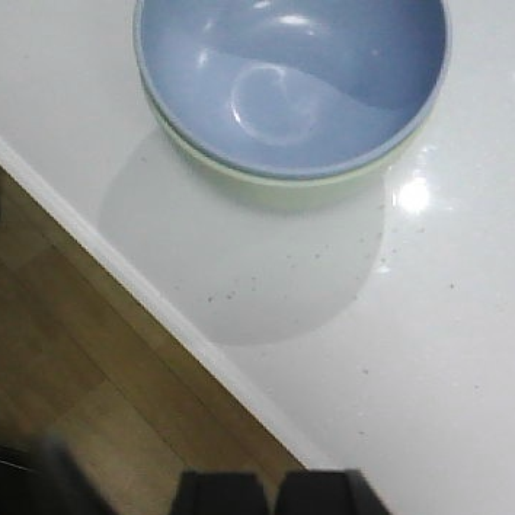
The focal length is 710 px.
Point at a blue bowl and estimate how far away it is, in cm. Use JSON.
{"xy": [281, 88], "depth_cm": 35.8}
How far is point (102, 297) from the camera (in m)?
1.20
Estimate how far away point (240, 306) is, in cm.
33.6
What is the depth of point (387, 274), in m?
0.34
